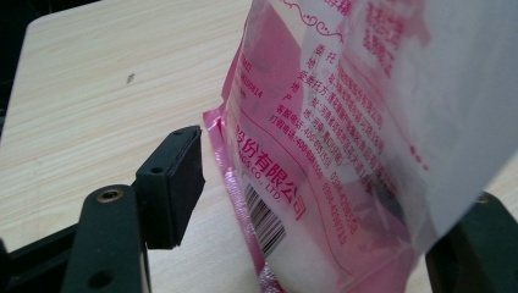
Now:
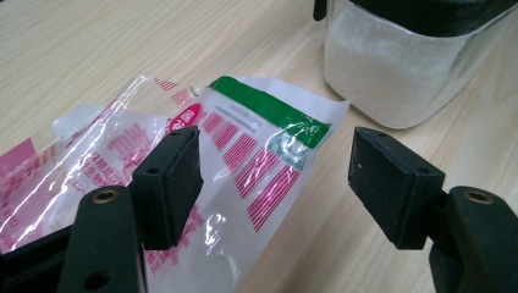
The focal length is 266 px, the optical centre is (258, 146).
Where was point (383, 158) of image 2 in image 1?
on the gripper
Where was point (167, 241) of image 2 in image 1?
on the gripper
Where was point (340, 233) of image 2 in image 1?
out of view
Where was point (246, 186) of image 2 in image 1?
out of view
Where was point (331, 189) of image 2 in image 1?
out of view
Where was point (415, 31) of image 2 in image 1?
out of view
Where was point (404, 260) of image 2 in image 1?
out of view
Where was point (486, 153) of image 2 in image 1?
out of view
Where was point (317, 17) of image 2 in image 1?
out of view
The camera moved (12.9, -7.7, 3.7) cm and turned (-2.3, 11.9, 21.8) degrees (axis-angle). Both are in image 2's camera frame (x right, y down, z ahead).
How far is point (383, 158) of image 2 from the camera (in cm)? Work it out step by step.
Match in image 1: it moves with the camera, so can't triangulate
Depth ≈ 8.1 cm
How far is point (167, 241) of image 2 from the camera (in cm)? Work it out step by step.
Match in image 1: it moves with the camera, so can't triangulate
Depth ≈ 7.3 cm
